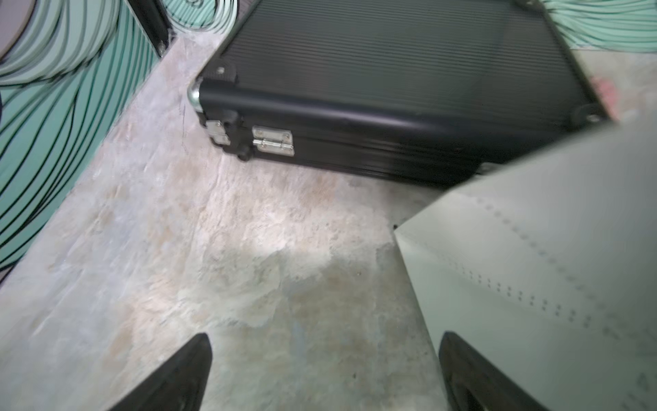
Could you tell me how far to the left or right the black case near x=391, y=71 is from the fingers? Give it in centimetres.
Right 5.1 cm.
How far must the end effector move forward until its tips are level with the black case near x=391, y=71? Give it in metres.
Approx. 0.140 m.
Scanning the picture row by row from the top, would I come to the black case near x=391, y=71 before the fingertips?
Yes.
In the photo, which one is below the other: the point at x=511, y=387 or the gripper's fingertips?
The point at x=511, y=387.
